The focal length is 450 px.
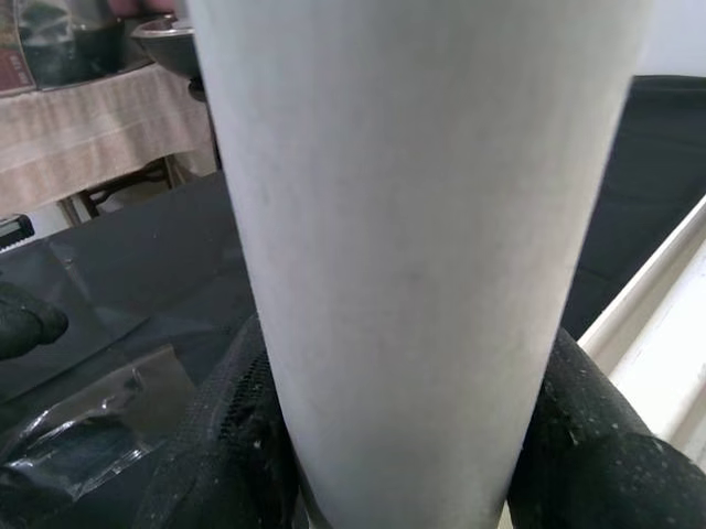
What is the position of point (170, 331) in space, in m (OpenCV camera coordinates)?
(-0.099, 0.040, 0.246)

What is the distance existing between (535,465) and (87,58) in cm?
99.1

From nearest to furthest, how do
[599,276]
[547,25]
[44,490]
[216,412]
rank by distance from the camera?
[547,25]
[216,412]
[44,490]
[599,276]

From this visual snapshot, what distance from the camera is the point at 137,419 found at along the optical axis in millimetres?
201

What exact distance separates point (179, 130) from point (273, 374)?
0.997 metres

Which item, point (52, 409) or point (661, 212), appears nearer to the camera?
point (52, 409)

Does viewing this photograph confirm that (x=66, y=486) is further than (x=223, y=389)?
Yes

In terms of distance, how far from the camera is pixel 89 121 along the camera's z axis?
84.1 cm

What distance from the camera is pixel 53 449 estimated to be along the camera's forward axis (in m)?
0.192

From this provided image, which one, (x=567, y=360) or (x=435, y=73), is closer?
(x=435, y=73)

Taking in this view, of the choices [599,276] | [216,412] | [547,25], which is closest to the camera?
[547,25]

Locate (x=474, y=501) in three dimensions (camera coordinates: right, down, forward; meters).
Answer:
(0.017, 0.033, 0.060)

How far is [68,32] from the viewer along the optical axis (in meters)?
0.790

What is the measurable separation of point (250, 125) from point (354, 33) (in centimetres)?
1.5

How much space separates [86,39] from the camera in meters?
0.807

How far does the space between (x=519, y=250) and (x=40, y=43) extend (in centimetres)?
98.2

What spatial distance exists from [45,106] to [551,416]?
97.4 cm

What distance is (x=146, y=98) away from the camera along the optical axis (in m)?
0.881

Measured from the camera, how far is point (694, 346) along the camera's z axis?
0.189 m

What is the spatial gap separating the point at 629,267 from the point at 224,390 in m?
0.299

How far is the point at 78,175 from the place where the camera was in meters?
0.864

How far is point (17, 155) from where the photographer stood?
0.794 meters

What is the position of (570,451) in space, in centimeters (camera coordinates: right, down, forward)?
(2.9, 2.5, 5.7)
